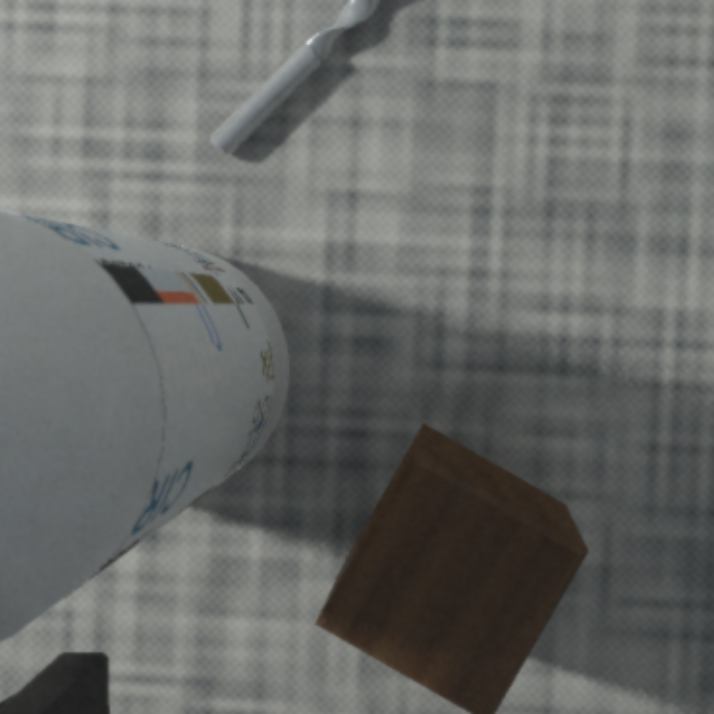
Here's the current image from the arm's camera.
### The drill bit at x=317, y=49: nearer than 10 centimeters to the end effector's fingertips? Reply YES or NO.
NO

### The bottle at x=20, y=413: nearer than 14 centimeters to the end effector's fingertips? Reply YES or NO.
YES

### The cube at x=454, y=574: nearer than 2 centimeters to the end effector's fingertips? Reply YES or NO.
NO

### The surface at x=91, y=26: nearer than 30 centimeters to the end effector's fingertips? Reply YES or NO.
YES

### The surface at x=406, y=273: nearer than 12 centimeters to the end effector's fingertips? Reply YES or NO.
YES

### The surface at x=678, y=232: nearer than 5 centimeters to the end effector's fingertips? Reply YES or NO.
NO

